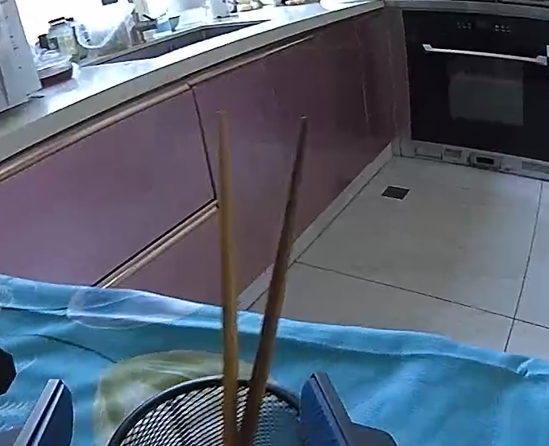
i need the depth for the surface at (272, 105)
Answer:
57.6 inches.
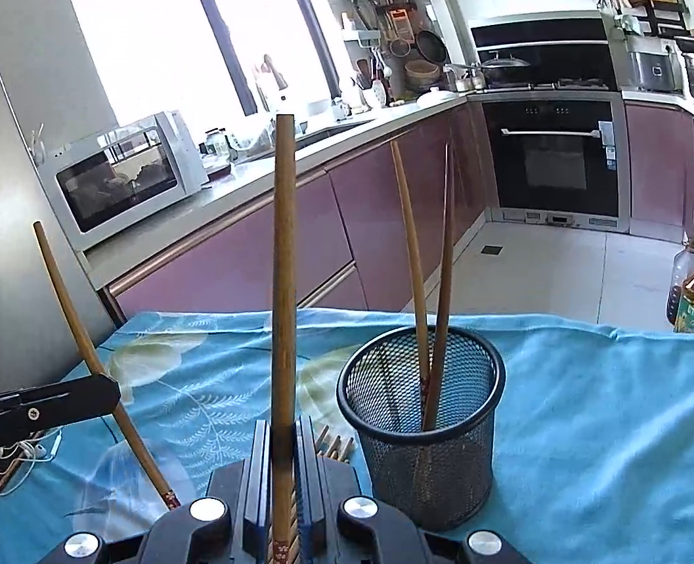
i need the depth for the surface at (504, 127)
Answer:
81.6 inches.
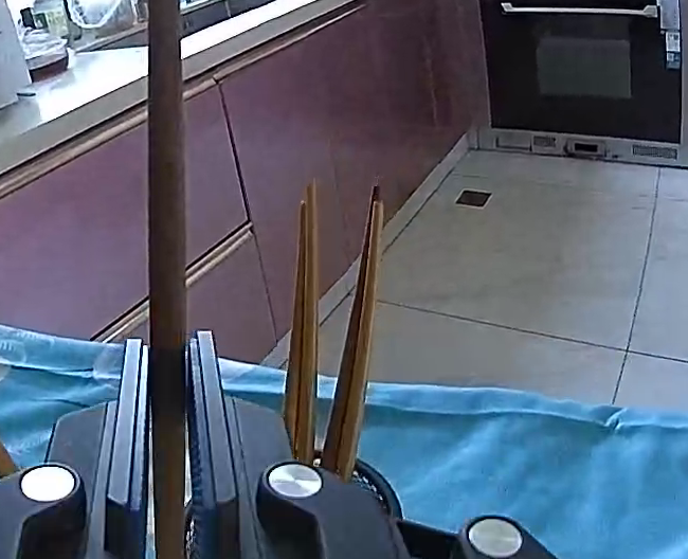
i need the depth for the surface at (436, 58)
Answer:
84.7 inches.
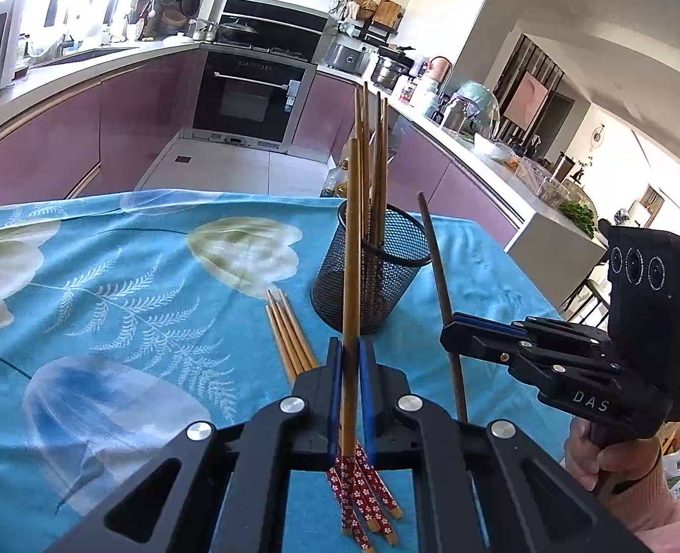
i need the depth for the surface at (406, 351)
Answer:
11.4 inches.
